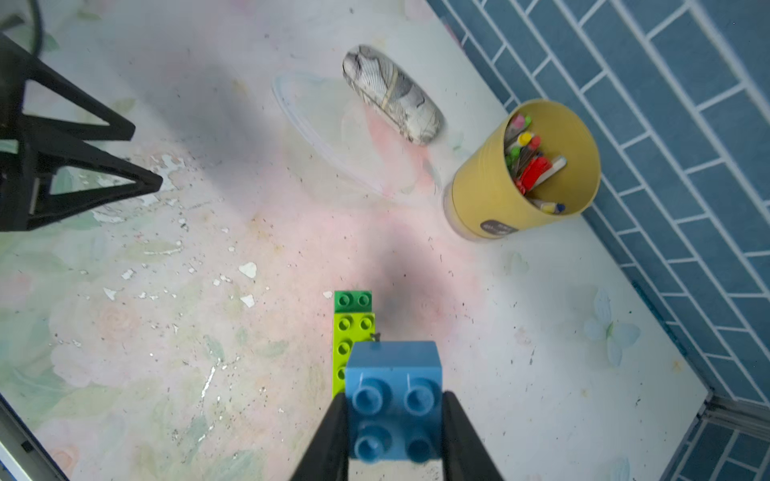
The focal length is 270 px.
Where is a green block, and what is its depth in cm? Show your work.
Pixel: (351, 301)
Edges: (335, 302), (371, 302)
Size in pixels = 371 − 335 = 36 px
Actual size ≈ 3.0 cm
Depth = focal length × actual size / size in pixels = 270 × 3.0 / 36 = 22.5 cm
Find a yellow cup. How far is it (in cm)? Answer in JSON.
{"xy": [487, 209], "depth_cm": 31.0}
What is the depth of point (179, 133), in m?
0.35
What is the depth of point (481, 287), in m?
0.42
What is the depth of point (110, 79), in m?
0.34
